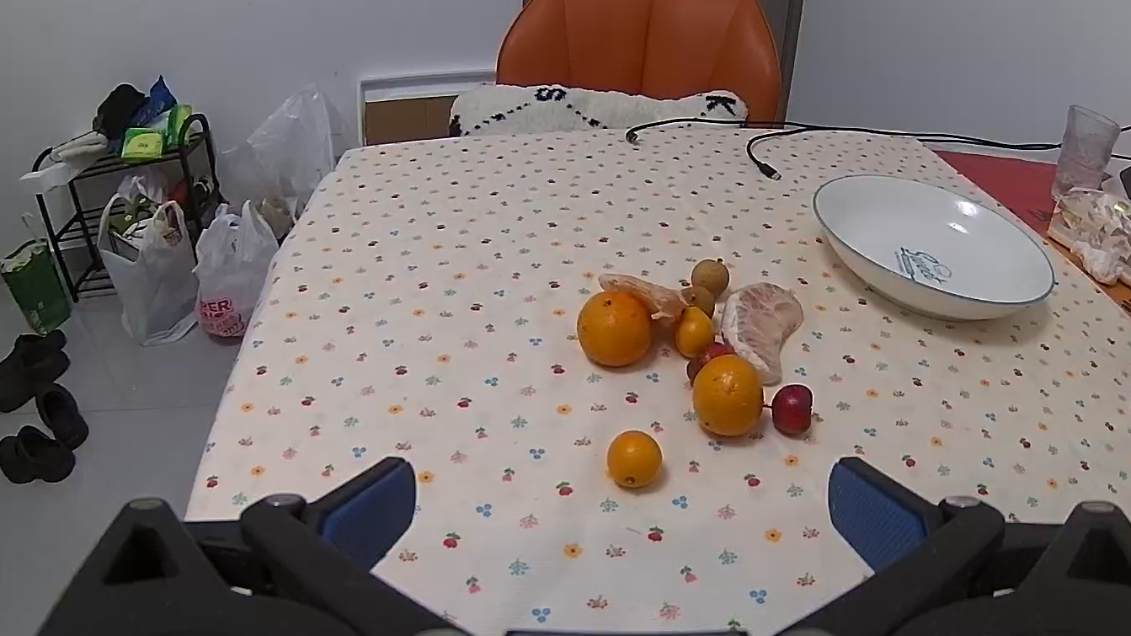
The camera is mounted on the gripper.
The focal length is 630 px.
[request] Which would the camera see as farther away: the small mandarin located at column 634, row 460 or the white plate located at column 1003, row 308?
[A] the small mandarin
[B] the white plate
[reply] B
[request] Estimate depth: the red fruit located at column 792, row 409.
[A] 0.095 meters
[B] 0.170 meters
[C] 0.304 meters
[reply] C
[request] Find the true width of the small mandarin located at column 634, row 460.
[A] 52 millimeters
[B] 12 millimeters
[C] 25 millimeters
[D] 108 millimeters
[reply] C
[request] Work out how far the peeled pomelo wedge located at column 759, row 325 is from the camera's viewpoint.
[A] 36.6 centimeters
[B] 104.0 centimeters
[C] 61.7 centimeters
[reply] A
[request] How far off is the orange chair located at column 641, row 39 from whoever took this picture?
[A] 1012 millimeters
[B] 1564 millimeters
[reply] A
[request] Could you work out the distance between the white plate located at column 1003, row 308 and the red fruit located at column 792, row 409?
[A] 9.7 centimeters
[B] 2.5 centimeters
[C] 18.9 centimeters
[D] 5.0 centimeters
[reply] C
